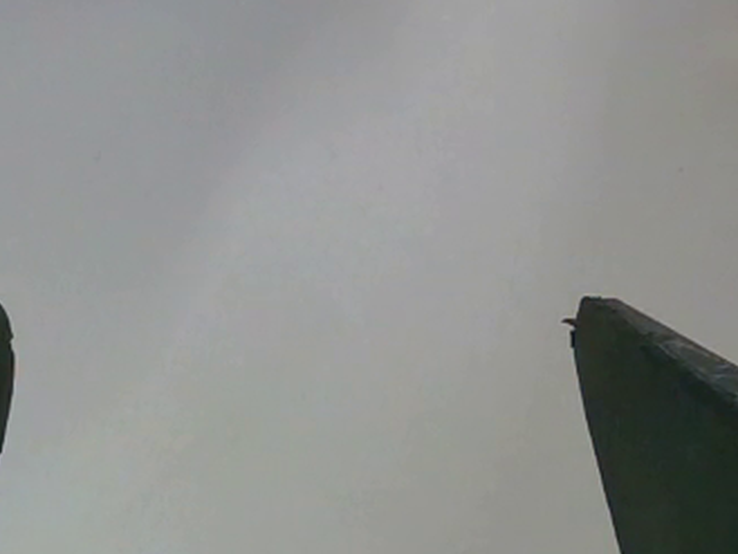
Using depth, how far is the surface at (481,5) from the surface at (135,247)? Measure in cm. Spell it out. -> seventeen centimetres
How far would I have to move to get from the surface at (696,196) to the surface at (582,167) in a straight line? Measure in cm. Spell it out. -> six centimetres
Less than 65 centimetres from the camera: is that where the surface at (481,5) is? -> yes
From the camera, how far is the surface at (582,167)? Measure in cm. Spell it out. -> thirty-seven centimetres
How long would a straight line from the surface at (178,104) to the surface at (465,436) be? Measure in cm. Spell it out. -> fourteen centimetres
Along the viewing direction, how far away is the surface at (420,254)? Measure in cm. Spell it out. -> thirty-two centimetres
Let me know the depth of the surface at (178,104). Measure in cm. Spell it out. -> twenty-eight centimetres
